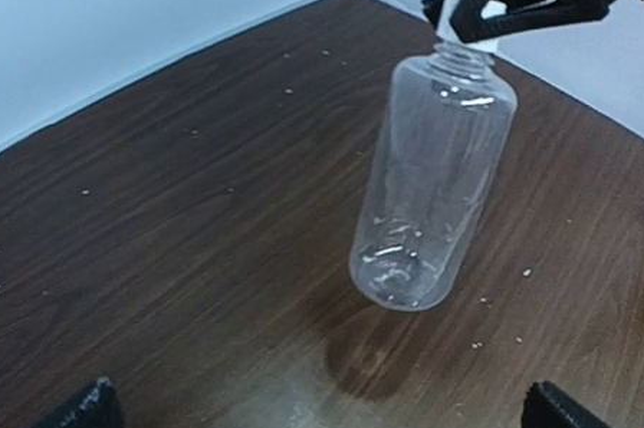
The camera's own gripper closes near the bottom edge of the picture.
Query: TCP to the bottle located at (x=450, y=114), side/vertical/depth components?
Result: 6.3 cm to the right; 1.4 cm up; 16.0 cm forward.
